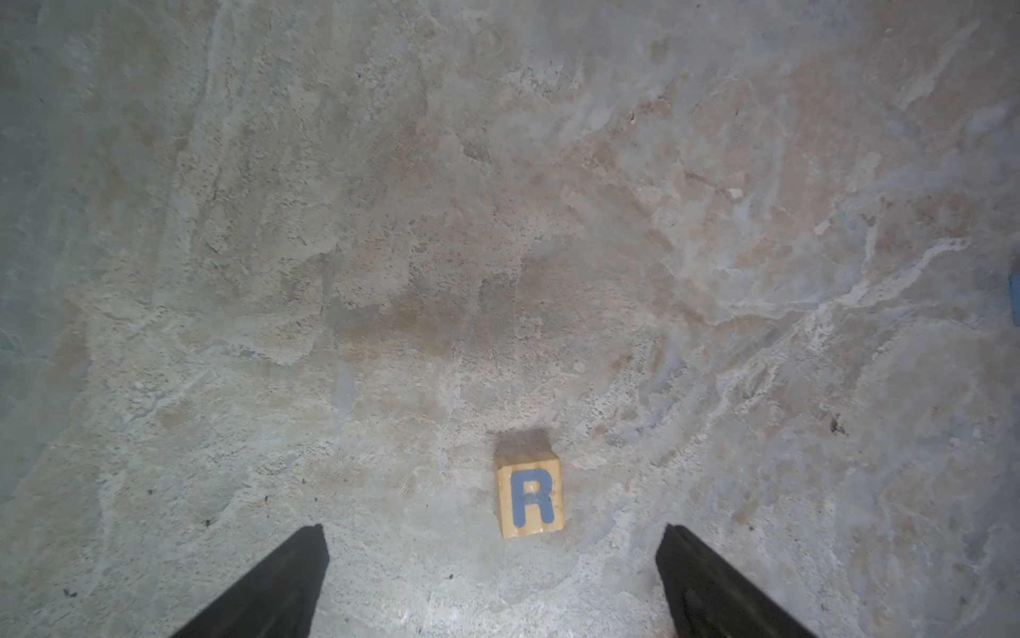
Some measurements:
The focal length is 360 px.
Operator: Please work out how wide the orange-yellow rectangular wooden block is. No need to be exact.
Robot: About 3 cm.
